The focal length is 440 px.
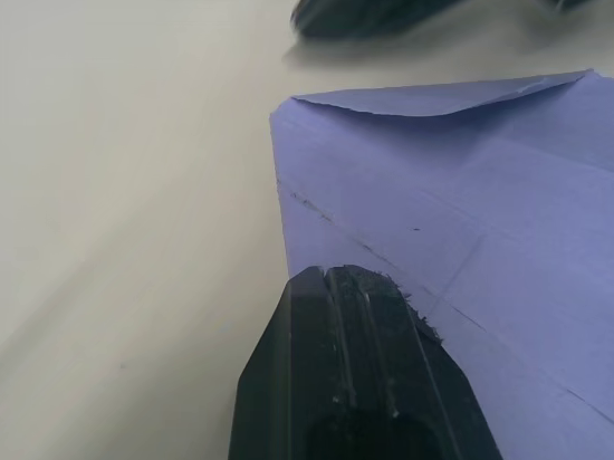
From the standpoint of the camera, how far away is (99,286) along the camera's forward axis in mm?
109

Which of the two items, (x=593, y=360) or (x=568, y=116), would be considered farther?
(x=568, y=116)

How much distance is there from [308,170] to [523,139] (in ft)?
0.194

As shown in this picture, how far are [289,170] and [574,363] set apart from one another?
7.9cm

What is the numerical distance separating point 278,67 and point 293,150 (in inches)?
1.98

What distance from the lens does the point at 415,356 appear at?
0.062m

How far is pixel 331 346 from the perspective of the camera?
61mm

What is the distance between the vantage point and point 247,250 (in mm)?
115

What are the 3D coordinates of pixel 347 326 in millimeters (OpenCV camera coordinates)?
(6, 14, 65)

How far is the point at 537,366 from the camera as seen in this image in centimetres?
8.4

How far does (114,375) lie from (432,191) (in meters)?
0.087

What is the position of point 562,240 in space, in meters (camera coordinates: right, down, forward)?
(0.058, 0.002, 0.100)

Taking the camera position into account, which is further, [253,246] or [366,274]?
[253,246]

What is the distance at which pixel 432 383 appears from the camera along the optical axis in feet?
0.195

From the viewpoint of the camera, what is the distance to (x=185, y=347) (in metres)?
0.098

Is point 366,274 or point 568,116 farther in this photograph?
point 568,116

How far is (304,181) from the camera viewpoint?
0.118m

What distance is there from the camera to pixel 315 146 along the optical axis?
0.123 metres

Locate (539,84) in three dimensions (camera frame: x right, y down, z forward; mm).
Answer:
(67, -42, 127)

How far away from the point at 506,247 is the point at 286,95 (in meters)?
0.088

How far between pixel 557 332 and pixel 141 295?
3.66 inches
